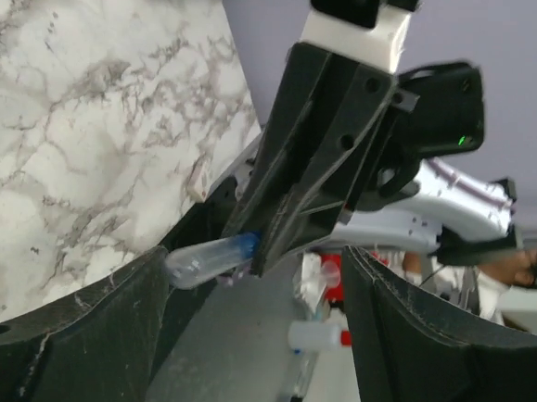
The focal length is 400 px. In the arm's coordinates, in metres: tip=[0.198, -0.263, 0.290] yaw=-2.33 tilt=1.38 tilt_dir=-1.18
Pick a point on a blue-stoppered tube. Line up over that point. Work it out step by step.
Blue-stoppered tube: pixel (199, 261)
Going straight down, the gripper lands at: (223, 256)
Gap right in the image ~ -0.019 m
Gap up in the image ~ -0.003 m
Image right, in the arm's axes = (cos(yaw), sin(yaw)) = (cos(-2.33), sin(-2.33)) = (-0.688, -0.725)
Image up, in the arm's axes = (-sin(yaw), cos(yaw)) = (0.725, -0.688)
Move = gap right * image right + gap up * image up = -0.019 * (-0.688, -0.725) + (-0.003) * (0.725, -0.688) = (0.011, 0.016) m
New position = tip + move = (0.198, -0.263) + (0.011, 0.016) = (0.209, -0.247) m
Length of the move = sqrt(0.011**2 + 0.016**2) = 0.019 m
Lined up before the move (within 0.02 m)? 0.019 < 0.02, so yes
